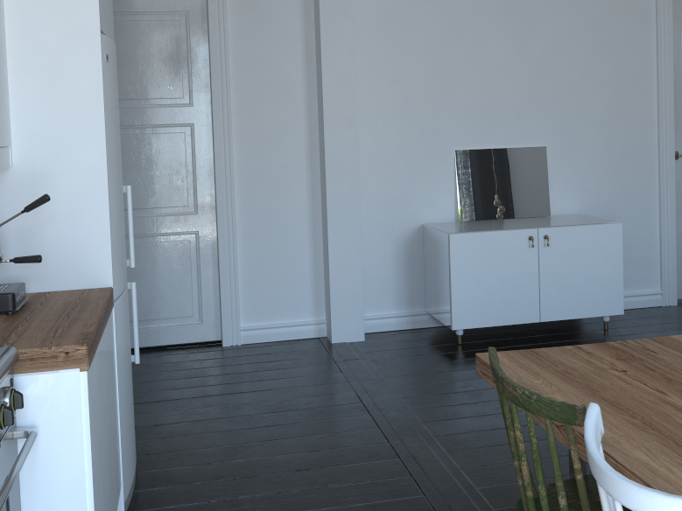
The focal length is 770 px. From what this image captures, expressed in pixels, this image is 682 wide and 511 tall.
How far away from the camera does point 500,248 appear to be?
4.96 metres

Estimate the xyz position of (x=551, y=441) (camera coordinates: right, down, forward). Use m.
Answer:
(0.47, 0.41, 1.78)

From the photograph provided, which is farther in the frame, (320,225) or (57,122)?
(320,225)

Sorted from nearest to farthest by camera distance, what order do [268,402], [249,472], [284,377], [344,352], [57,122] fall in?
[57,122] → [249,472] → [268,402] → [284,377] → [344,352]

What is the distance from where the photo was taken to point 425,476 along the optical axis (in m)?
3.25

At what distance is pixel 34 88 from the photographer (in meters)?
2.67

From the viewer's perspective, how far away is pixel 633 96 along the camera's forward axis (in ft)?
18.4

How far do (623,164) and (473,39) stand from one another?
148 centimetres

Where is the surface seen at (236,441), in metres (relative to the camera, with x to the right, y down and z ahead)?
(-0.48, 0.85, 3.68)

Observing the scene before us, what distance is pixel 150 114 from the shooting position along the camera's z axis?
4.97 metres

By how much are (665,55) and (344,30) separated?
2.48 meters

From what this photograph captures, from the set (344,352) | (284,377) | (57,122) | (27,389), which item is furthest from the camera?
(344,352)

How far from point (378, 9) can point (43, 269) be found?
3.19 m

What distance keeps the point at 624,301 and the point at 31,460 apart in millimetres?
4716

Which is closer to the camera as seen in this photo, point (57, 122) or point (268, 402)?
point (57, 122)

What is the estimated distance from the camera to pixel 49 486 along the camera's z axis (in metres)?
2.12

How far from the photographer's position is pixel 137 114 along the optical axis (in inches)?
195

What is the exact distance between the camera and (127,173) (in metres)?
5.00

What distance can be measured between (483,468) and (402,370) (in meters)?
1.34

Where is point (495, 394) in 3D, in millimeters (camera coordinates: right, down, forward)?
(814, 721, 4166)

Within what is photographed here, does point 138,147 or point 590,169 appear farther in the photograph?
point 590,169

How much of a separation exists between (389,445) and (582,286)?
2.16m

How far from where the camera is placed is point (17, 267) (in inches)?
109
